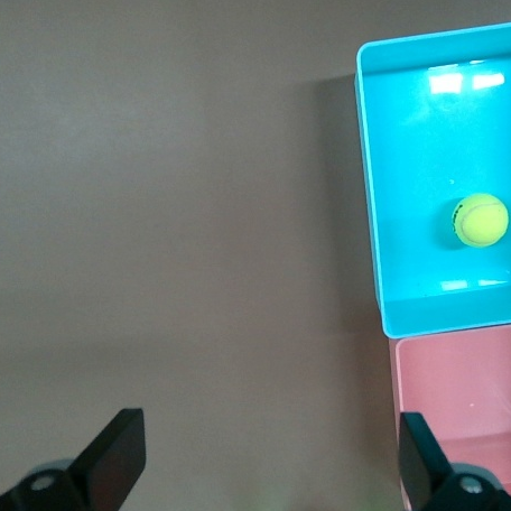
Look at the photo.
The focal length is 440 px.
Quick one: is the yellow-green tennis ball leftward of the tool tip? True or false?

false

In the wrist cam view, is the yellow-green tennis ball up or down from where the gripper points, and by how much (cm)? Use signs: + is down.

-8

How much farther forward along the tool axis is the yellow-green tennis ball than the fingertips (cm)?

36

